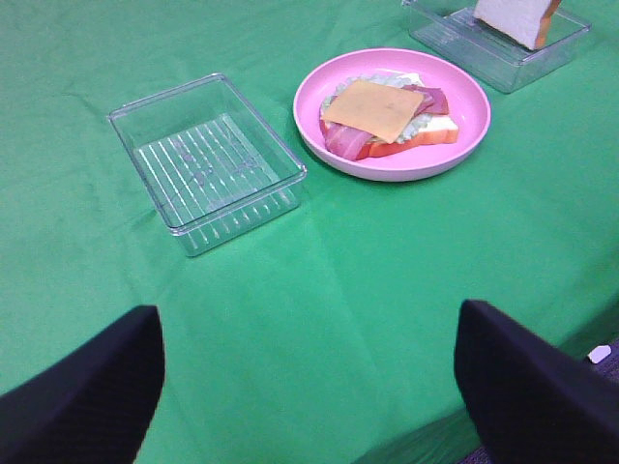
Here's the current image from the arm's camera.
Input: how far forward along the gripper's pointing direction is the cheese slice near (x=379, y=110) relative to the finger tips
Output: around 413 mm
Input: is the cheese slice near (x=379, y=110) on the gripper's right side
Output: yes
